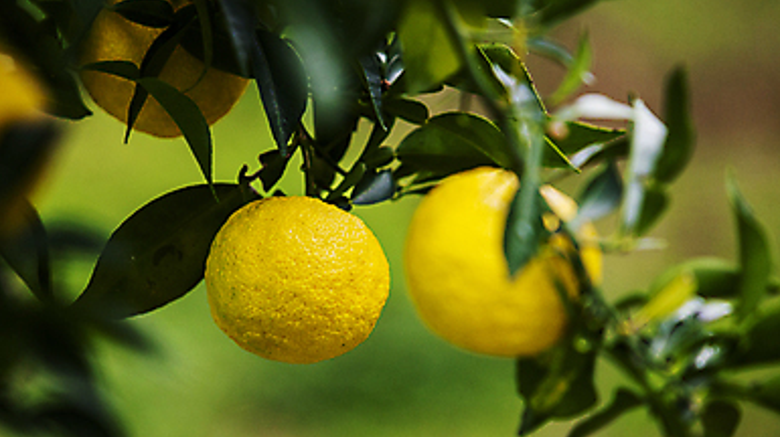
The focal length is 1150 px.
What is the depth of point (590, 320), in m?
0.44
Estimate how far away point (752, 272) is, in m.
0.44
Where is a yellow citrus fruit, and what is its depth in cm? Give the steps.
Pixel: (483, 272)
Edges: (428, 195), (554, 342)
Span in pixels = sqrt((554 - 428)**2 + (342 - 195)**2) = 194 px
Actual span ~ 7.3 cm
Depth = focal length * actual span / span in pixels = 1150 * 7.3 / 194 = 43.3 cm
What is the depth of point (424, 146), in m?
0.38
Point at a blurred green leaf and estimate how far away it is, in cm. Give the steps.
Pixel: (161, 249)
Edges: (86, 308), (236, 185)
Span in pixels = sqrt((236 - 86)**2 + (308 - 185)**2) = 194 px
Actual span ~ 6.1 cm
Depth = focal length * actual span / span in pixels = 1150 * 6.1 / 194 = 36.2 cm
